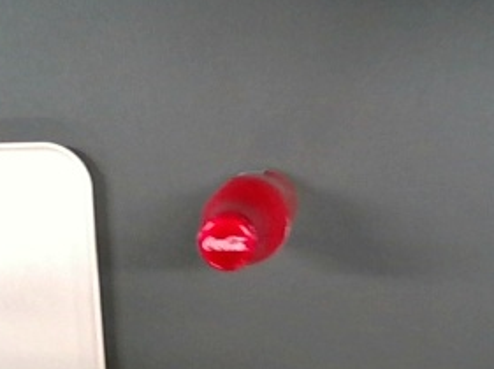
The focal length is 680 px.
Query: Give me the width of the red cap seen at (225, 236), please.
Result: 3.1 cm
